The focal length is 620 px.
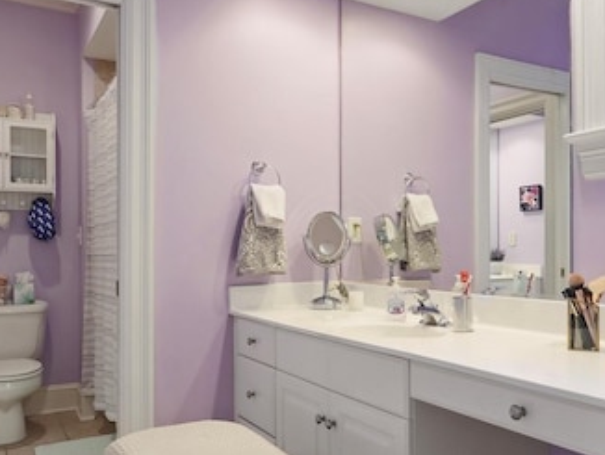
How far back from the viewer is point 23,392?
10.9 feet

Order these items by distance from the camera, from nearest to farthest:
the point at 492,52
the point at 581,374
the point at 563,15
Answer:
the point at 581,374
the point at 563,15
the point at 492,52

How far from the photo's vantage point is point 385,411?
164 cm

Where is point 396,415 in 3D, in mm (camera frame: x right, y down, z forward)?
(251, 499, 1598)

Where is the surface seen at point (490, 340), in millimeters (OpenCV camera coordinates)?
(544, 326, 1719)

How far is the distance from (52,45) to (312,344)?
10.2 feet

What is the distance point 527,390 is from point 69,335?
3.52 meters

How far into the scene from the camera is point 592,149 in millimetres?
1645

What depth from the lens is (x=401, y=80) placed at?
8.53 ft

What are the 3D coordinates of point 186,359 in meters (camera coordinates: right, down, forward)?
(-0.47, 0.55, 2.56)

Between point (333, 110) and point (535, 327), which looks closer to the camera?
point (535, 327)

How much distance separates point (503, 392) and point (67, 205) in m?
3.50

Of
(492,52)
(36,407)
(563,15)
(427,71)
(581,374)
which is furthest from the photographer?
(36,407)

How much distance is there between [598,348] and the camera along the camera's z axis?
1496mm

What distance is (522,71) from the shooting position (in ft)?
6.38

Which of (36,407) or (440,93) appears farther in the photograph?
(36,407)

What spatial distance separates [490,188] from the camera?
6.79ft

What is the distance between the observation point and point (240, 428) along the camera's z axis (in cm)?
187

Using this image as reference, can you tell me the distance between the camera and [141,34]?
2.52m

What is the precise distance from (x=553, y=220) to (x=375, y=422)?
810 millimetres

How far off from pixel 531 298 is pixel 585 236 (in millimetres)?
272

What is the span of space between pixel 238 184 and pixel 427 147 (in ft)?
2.71

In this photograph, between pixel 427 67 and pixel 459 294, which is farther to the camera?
pixel 427 67
